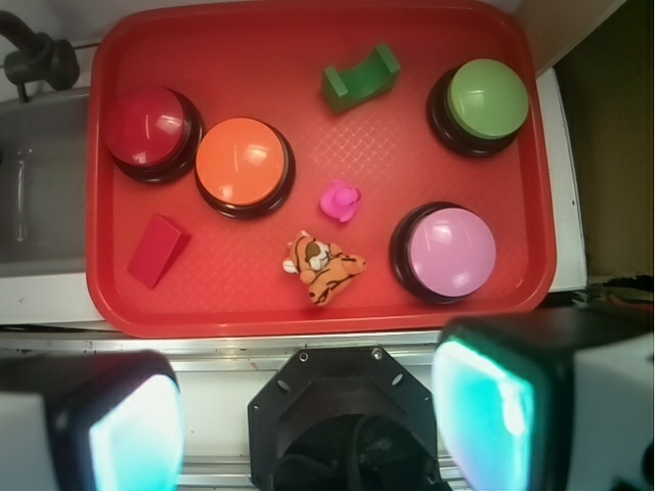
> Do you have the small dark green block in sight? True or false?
true
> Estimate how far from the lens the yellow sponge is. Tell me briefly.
I can't answer that: there isn't a yellow sponge in the photo.
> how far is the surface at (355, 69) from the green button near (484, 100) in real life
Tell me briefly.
The Euclidean distance from the green button near (484, 100) to the surface at (355, 69) measures 4.5 inches.
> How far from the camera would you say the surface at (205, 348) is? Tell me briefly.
The depth of the surface at (205, 348) is 11.4 inches.
